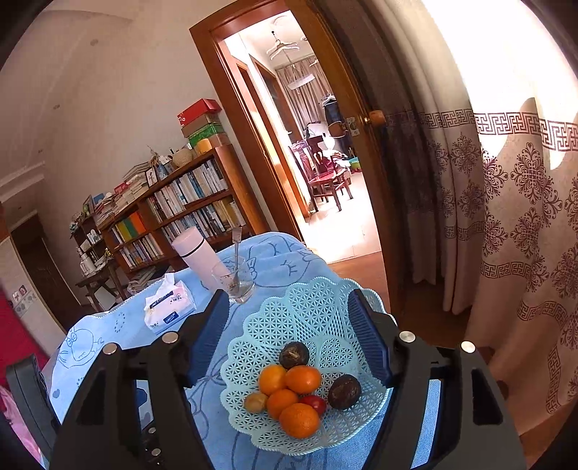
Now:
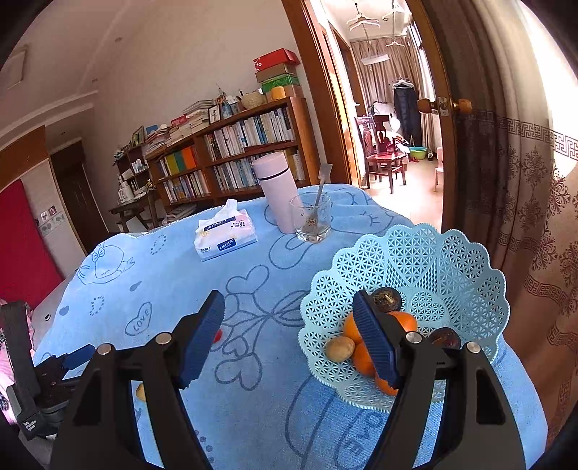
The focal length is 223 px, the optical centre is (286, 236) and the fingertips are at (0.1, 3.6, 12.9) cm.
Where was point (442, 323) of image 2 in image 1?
[350, 367]
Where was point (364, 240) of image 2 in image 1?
[267, 303]
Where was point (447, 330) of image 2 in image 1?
[347, 378]
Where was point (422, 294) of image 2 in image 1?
[331, 341]
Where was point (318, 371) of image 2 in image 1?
[238, 422]
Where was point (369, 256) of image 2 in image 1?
[276, 315]
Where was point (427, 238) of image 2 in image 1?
[324, 290]
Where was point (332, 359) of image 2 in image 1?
[252, 411]
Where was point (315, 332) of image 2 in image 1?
[237, 390]
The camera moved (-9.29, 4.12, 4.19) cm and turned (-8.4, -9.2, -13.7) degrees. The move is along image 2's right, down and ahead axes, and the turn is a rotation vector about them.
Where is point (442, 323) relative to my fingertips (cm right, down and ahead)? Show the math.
In image 1: (350, 367)
Lens distortion: too large to triangulate
Depth by eye ≈ 18.3 cm
Right of the camera ≈ 16.8 cm
Down from the camera ≈ 9.3 cm
From the fingertips = (right, down, depth) − fingertips = (16.8, 9.3, 18.3) − (0.1, 3.6, 12.9) = (16.7, 5.7, 5.4) cm
Between the fingers? no
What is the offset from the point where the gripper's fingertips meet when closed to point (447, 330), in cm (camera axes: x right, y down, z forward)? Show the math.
In image 1: (347, 378)
Lens distortion: too large to triangulate
Depth by eye ≈ 15.4 cm
Right of the camera ≈ 15.1 cm
Down from the camera ≈ 8.8 cm
From the fingertips = (right, down, depth) − fingertips = (15.1, 8.8, 15.4) − (0.1, 3.6, 12.9) = (15.0, 5.2, 2.5) cm
Between the fingers? no
